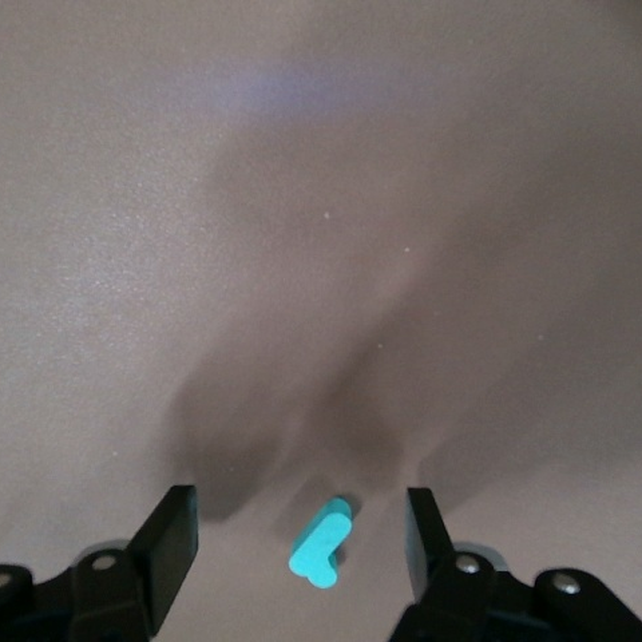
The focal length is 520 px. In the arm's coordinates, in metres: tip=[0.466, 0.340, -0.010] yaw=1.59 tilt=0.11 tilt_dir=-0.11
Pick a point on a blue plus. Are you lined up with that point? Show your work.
Blue plus: pixel (313, 551)
Where the gripper would land: (304, 511)
Error right in the picture ≈ 0.004 m
Error up in the picture ≈ -0.008 m
Picture right, in the arm's axes = (cos(yaw), sin(yaw)) = (cos(1.59), sin(1.59)) = (-0.019, 1.000)
Picture up, in the arm's axes = (-sin(yaw), cos(yaw)) = (-1.000, -0.019)
Move = error right × picture right + error up × picture up = 0.004 × (-0.019, 1.000) + (-0.008) × (-1.000, -0.019) = (0.008, 0.004) m
Goal = tip + move = (0.466, 0.340) + (0.008, 0.004) = (0.474, 0.344) m
Distance to move = √(0.008² + 0.004²) = 0.009 m
Lined up (within 0.02 m)? 0.009 < 0.02, so yes
